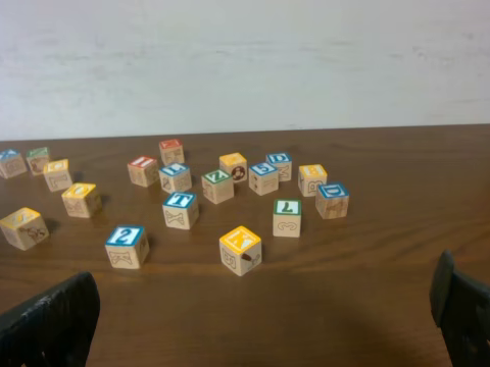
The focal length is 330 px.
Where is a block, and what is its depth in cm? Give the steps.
Location: (239, 243)
Endpoints: (230, 232), (252, 268)
Size in the image = √((252 − 230)² + (268 − 232)²) = 42 px
Actual size ≈ 4.0 cm
Depth = focal length × actual size / size in the image = 330 × 4.0 / 42 = 31.4 cm
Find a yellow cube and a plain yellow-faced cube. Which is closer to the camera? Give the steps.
Yellow cube: at (311, 177), depth ≈ 41.9 cm
Plain yellow-faced cube: at (23, 227), depth ≈ 34.2 cm
Compare the depths: 34.2 < 41.9
Closer to the camera: plain yellow-faced cube
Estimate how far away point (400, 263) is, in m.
0.331
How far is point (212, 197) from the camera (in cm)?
42.0
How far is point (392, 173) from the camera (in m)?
0.486
